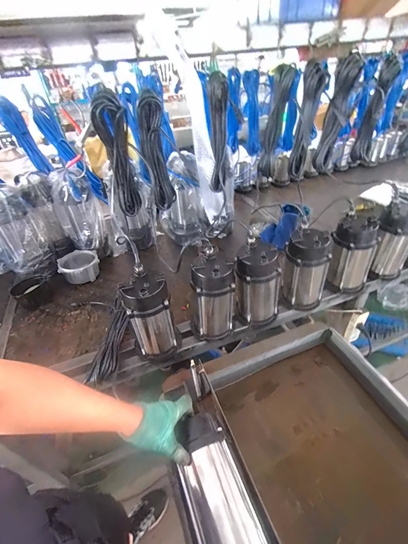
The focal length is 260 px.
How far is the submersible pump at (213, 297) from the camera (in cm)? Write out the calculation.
Opposite edges: (210, 243), (210, 341)
Physical span: about 29.1 cm
Span in the image = 341 - 243 = 98 px
Distance from the camera = focal length * physical span / span in the image = 260 * 29.1 / 98 = 77.2 cm
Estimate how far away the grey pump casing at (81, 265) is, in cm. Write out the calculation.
Opposite edges: (57, 267), (99, 267)
Physical span: about 17.6 cm
Span in the image = 99 - 57 = 42 px
Distance from the camera = focal length * physical span / span in the image = 260 * 17.6 / 42 = 109.0 cm
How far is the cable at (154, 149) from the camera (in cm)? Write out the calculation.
Opposite edges: (145, 88), (164, 211)
Physical span: about 39.2 cm
Span in the image = sqrt((164 - 145)^2 + (211 - 88)^2) = 124 px
Distance from the camera = focal length * physical span / span in the image = 260 * 39.2 / 124 = 82.2 cm
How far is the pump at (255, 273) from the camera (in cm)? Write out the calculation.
Opposite edges: (249, 232), (249, 325)
Physical span: about 28.4 cm
Span in the image = 325 - 232 = 93 px
Distance from the camera = focal length * physical span / span in the image = 260 * 28.4 / 93 = 79.4 cm
